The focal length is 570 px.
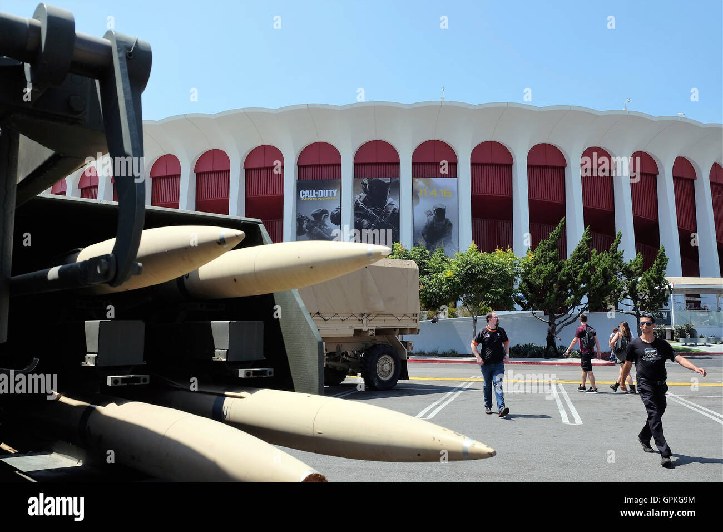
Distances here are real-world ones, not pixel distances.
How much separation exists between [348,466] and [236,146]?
117ft

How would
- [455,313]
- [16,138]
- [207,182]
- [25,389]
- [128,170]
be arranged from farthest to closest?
1. [207,182]
2. [455,313]
3. [25,389]
4. [16,138]
5. [128,170]

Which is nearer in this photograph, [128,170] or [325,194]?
[128,170]

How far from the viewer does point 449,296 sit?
28.8 metres

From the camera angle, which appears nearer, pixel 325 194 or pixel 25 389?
pixel 25 389

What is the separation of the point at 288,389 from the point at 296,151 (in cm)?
3484

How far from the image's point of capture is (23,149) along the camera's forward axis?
348 centimetres

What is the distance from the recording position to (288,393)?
15.8 ft

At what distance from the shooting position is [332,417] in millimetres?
4383

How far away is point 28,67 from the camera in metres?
2.61

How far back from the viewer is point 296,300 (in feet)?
17.5

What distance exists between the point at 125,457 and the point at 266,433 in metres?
1.06

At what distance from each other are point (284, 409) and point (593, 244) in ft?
136

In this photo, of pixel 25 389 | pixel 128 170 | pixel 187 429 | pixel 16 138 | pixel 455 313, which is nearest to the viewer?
pixel 128 170

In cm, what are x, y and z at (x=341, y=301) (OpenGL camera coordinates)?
(-46, -82, -1331)

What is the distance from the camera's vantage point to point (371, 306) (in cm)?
1377

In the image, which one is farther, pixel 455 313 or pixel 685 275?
pixel 685 275

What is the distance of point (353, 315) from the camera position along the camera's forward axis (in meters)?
13.5

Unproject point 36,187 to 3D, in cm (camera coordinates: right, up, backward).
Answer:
(-198, 48, -350)

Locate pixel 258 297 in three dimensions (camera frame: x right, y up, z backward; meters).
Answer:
(-1.04, -0.32, -5.77)

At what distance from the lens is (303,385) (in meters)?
5.20

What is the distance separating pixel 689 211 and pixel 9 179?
46.3m

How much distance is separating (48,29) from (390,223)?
3493cm
